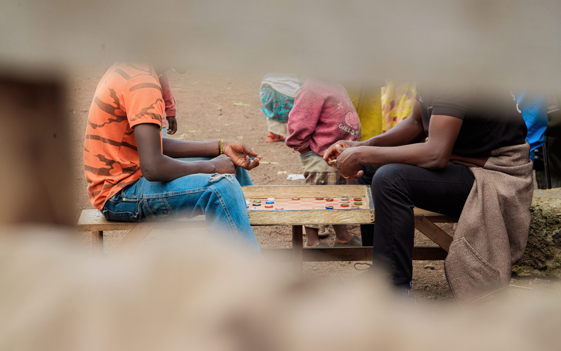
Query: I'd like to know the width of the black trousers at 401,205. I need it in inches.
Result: About 15.9 inches across.
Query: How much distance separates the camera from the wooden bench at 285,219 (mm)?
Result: Somewhere near 2586 millimeters.
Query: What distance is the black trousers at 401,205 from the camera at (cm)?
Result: Close to 247.3 centimeters.
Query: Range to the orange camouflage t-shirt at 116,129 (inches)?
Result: Depth: 99.6 inches.
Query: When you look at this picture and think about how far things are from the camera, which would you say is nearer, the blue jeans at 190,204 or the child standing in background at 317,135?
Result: The blue jeans, by the look of it.
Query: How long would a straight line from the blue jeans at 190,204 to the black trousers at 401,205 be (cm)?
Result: The distance is about 81.7 centimeters.
